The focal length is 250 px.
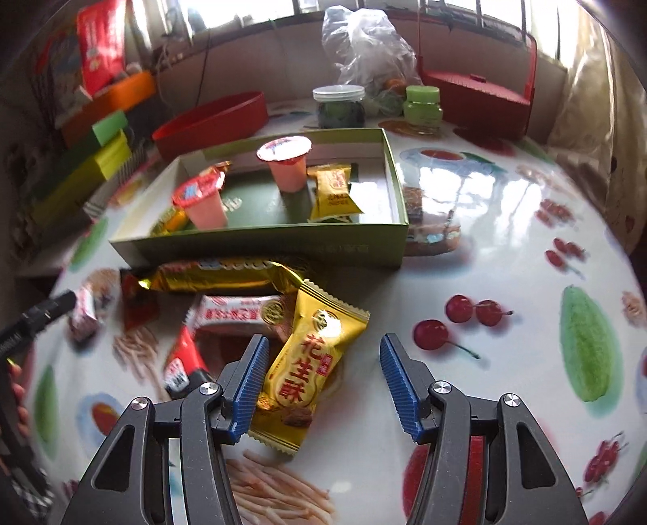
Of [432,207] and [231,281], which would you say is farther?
[432,207]

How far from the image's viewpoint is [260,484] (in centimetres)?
8.8

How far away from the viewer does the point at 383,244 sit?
13.8 centimetres

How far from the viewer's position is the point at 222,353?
5.27 inches

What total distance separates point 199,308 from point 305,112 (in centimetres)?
40.2

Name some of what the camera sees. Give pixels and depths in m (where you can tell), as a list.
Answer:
- white-and-red bar (235, 313): 0.126 m
- dark jar (340, 107): 0.267 m
- red basket (477, 97): 0.247 m
- plastic bag (364, 45)
- green jar (423, 105): 0.256 m
- yellow snack packet (311, 355): 0.106 m

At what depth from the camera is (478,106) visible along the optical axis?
0.257 m

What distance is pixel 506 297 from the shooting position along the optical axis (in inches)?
5.07

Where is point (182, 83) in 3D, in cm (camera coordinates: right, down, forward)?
(-35.7, -49.0, 41.8)

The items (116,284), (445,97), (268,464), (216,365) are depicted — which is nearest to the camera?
(268,464)

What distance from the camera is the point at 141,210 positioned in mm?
199

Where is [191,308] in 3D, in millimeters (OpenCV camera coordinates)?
(-83, 21, 142)

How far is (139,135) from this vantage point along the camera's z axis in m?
0.427

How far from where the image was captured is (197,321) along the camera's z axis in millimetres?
129

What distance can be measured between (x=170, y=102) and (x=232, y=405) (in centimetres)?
73.0

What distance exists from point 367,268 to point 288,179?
0.106m

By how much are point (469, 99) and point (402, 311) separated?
1.177 ft

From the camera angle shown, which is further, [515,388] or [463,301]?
[463,301]
